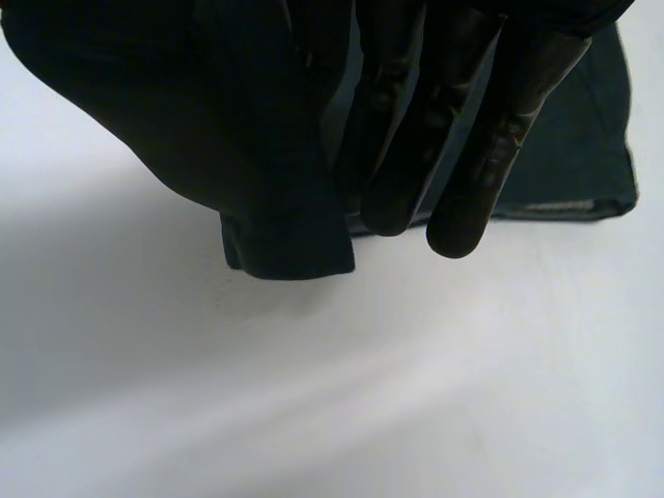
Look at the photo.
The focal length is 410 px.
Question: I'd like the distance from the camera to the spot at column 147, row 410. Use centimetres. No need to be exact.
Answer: 19

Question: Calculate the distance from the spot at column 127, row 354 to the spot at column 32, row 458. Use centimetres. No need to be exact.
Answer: 5

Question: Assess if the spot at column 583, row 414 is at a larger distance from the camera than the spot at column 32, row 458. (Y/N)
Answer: Y

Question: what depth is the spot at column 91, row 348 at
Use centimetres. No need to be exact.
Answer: 19

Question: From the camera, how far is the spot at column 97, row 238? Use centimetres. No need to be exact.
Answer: 20

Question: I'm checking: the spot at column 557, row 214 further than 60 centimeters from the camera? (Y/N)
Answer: N

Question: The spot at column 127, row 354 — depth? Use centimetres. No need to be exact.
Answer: 19

